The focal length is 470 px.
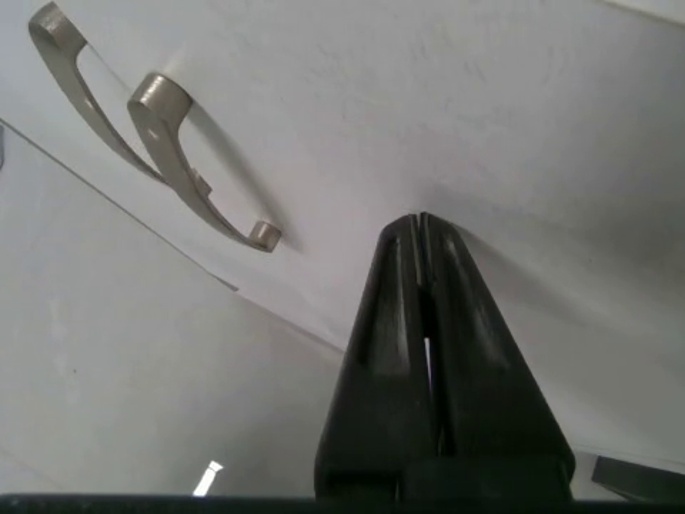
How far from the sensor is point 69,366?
3.436 feet

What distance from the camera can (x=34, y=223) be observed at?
122.0 cm

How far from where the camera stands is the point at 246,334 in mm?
1000

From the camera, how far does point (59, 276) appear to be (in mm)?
1144

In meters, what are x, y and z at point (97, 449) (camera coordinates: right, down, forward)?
(-0.487, 0.384, 0.975)

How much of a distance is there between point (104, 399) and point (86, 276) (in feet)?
0.97

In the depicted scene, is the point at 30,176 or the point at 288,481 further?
the point at 30,176

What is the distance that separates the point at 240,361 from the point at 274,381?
87 mm

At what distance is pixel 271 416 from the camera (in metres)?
0.93

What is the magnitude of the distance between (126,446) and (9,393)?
30.0 cm

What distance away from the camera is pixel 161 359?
101.6 centimetres

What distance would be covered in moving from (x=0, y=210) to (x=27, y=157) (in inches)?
6.16

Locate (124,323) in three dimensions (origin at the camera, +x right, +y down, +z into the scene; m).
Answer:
(-0.473, 0.145, 1.064)

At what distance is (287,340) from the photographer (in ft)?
3.18

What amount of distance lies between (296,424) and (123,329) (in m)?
0.45

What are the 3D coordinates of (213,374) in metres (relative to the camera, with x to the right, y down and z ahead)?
(-0.263, 0.242, 0.984)

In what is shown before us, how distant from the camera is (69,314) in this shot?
109.3 centimetres

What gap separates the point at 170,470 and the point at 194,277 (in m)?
0.39

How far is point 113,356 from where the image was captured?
103.7cm
